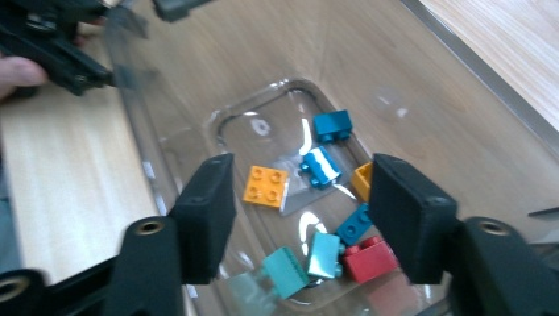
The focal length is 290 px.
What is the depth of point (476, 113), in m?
0.146
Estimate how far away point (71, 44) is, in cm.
25.7
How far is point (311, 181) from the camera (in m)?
0.247
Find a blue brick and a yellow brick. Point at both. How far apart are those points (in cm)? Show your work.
Blue brick: pixel (357, 223), depth ≈ 21.3 cm
Yellow brick: pixel (264, 191), depth ≈ 23.8 cm
Offset in the image plane ≈ 7.4 cm
Depth offset = 23.8 - 21.3 = 2.5 cm
Distance = sqrt(offset in the image plane^2 + depth offset^2) = sqrt(7.4^2 + 2.5^2) = 7.8 cm
